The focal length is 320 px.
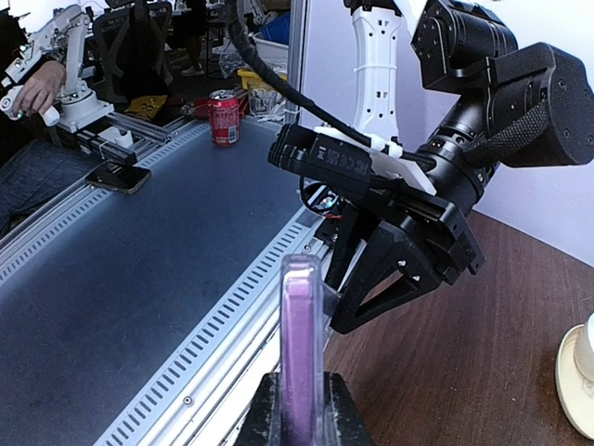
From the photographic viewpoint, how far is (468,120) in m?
0.193

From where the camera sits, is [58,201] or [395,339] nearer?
[395,339]

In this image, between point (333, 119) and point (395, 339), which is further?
point (395, 339)

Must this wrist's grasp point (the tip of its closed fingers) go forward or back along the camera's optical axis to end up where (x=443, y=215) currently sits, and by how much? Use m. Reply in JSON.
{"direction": "forward", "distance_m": 0.065}

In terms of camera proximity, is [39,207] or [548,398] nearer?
[548,398]

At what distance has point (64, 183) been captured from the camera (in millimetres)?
577

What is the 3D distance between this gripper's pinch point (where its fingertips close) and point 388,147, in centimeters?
11.7

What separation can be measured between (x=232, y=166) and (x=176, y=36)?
3.138 m

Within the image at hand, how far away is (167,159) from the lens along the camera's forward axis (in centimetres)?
62.6

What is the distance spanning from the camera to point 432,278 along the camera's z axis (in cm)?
19.0

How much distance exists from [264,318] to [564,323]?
49.5 centimetres

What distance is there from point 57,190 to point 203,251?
43.2 centimetres

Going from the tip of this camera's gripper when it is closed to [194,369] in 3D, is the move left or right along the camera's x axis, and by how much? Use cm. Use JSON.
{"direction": "left", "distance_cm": 12.6}

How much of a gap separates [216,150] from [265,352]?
45.6 centimetres

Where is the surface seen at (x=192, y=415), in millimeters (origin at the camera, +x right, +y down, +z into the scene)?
(-119, 213, 285)

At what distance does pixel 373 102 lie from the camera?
402 millimetres

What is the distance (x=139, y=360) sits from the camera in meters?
0.321

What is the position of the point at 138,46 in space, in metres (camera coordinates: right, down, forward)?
(-0.921, -0.982, 1.432)

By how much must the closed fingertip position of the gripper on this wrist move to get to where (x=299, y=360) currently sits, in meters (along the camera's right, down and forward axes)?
(-0.002, -0.020, -0.020)

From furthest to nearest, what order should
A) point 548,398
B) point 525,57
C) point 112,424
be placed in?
point 548,398
point 112,424
point 525,57

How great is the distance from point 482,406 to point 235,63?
1.022 metres

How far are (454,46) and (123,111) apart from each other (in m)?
1.675

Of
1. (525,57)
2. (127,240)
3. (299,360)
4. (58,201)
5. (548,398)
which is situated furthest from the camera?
(58,201)

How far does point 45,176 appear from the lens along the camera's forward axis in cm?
59.7

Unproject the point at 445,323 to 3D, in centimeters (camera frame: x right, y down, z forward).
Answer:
(20.1, 14.3, 39.1)

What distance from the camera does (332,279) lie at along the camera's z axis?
0.212 m

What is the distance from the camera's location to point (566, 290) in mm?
433
